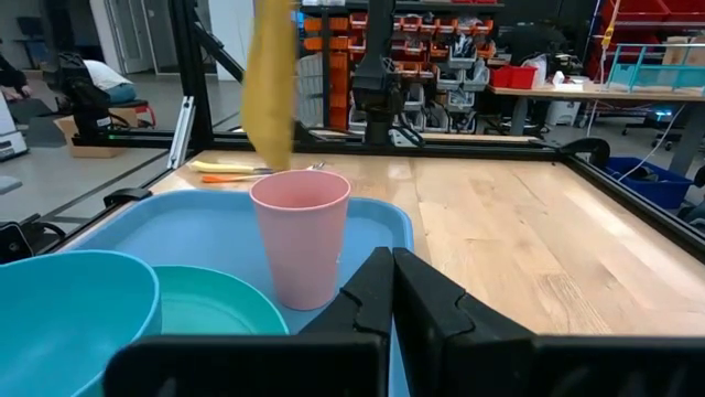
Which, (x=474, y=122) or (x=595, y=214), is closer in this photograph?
(x=595, y=214)

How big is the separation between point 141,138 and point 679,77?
265.3 cm

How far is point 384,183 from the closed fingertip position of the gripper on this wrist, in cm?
45.5

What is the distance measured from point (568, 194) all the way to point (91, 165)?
10.045 feet

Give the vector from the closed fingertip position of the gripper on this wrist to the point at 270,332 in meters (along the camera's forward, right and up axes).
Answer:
(0.148, -0.071, -0.078)

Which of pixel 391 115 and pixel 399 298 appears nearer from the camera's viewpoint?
pixel 399 298

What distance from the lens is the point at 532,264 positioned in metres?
0.38

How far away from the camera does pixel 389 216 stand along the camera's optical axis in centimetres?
43.8

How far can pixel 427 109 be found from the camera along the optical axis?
2069 mm

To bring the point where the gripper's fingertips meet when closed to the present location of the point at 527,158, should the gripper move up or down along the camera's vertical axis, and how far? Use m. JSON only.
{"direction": "up", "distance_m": 0.096}

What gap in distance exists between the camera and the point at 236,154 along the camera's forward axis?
2.189 feet

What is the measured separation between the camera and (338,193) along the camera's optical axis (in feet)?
1.00

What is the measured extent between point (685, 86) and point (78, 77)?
9.090ft

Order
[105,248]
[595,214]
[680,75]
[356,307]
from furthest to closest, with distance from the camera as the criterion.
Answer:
[680,75] > [595,214] > [105,248] > [356,307]

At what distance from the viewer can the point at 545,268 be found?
0.37 meters

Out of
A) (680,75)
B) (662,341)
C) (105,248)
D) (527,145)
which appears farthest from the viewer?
(680,75)

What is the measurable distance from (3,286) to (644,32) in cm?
387.4

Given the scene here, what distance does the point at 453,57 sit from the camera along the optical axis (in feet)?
6.03

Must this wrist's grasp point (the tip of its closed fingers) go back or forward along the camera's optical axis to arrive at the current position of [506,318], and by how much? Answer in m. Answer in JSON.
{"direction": "back", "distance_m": 0.047}

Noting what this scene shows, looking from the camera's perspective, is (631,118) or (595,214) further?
(631,118)

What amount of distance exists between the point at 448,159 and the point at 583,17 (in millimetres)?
3216

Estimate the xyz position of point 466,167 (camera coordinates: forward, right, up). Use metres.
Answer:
(0.630, 0.199, 0.057)

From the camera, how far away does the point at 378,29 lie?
0.63 meters

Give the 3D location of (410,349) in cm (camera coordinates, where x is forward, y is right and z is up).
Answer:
(7.9, 1.3, -3.3)

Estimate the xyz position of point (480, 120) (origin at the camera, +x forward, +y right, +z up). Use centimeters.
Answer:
(218.9, 78.2, 48.4)

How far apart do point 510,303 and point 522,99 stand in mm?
2044

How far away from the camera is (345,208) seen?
11.22 inches
